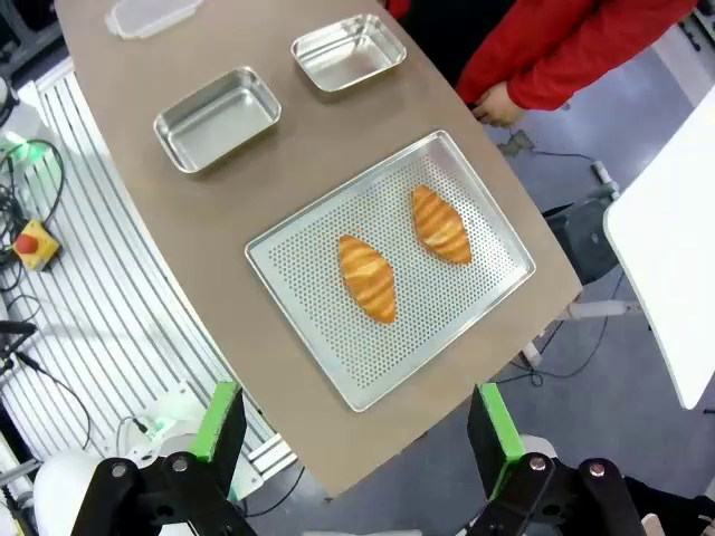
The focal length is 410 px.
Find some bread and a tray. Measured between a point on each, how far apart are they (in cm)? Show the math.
Bread: pixel (365, 270), depth ~ 58.3 cm
Tray: pixel (365, 356), depth ~ 61.6 cm
Difference across the image ~ 13.2 cm
Depth difference = 61.6 - 58.3 = 3.3 cm
Straight-line distance = sqrt(difference across the image**2 + depth difference**2) = sqrt(13.2**2 + 3.3**2) = 13.6 cm
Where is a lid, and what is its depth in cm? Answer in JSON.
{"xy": [132, 19], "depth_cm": 60.5}
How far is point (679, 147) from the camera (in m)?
0.85
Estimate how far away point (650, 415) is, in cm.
174.4
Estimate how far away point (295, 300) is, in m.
0.61
